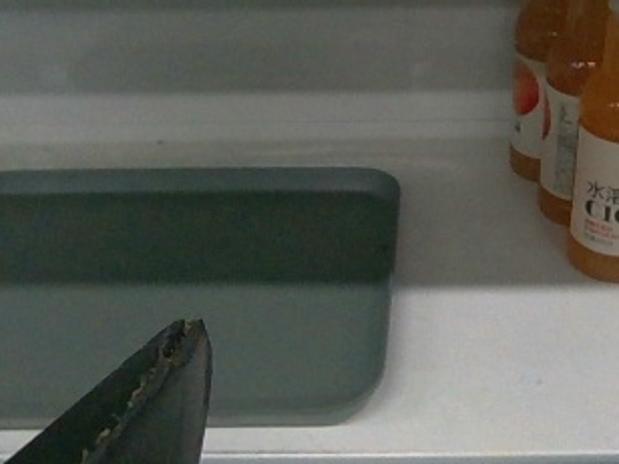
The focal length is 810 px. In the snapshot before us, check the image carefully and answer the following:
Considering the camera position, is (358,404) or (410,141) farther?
(410,141)

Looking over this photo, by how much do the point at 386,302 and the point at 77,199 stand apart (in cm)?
27.8

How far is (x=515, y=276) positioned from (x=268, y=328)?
16.0 centimetres

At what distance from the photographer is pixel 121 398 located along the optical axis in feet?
0.288

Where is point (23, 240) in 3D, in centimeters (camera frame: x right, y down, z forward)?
(-19.9, 0.4, 61.3)

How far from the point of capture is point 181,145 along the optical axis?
2.300 ft

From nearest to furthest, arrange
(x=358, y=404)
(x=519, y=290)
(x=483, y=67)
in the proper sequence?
1. (x=358, y=404)
2. (x=519, y=290)
3. (x=483, y=67)

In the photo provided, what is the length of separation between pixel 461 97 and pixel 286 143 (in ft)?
0.497

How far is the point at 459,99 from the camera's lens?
2.112ft

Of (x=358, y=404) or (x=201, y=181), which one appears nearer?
(x=358, y=404)

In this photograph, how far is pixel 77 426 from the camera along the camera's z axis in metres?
0.085

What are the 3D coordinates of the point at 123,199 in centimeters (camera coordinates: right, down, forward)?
(-13.8, -2.6, 64.3)

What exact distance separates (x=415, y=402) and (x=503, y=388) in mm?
49

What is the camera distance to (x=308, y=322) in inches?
19.49

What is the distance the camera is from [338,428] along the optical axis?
0.427 m

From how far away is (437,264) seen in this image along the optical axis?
53.4 cm

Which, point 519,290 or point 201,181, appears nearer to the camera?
point 519,290

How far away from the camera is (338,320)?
0.494m

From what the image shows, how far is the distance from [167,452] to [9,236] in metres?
0.560

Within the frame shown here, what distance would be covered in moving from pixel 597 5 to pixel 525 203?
164mm

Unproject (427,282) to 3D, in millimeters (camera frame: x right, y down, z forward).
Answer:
(76, 32, 519)

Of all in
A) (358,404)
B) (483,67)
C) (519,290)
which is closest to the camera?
(358,404)

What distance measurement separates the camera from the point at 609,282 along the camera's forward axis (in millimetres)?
499
